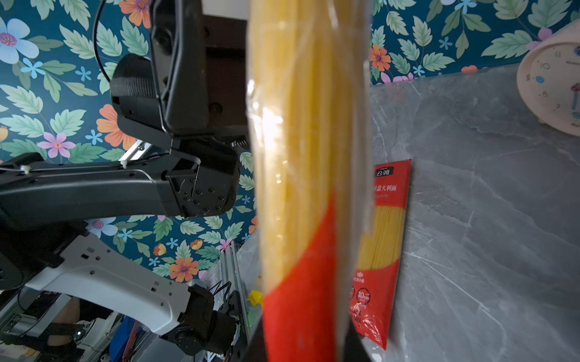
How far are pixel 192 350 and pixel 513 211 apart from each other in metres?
0.560

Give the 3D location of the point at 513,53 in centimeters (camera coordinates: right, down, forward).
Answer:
(41.0, -22.4, 39.5)

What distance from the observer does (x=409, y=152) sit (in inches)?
16.91

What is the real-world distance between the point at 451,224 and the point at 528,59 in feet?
0.731

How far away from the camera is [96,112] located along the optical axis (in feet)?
1.664

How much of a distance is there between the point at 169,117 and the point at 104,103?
0.594 meters

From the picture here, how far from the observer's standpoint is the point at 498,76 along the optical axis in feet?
1.290

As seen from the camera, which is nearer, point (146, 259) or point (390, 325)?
point (390, 325)

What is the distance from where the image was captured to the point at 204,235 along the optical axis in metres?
0.690

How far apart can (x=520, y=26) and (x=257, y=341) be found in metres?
0.582

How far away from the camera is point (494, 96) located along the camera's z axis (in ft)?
1.224

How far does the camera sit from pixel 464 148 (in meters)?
0.353

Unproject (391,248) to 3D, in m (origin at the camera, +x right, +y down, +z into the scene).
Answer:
(0.135, 0.107, 0.312)

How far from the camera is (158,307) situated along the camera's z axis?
33.0 cm

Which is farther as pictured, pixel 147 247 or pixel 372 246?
pixel 147 247

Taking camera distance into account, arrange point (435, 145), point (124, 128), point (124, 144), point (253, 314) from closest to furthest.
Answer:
point (124, 128) → point (435, 145) → point (253, 314) → point (124, 144)

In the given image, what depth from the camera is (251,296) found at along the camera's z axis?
46.3cm

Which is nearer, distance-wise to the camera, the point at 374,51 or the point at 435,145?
the point at 435,145

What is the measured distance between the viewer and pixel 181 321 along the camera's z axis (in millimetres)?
354

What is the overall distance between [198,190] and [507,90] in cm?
52.6

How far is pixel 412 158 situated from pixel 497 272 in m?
0.227

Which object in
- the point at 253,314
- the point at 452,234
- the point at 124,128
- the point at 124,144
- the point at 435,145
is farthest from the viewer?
the point at 124,144

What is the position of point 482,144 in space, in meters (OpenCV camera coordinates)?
(0.296, -0.046, 0.336)
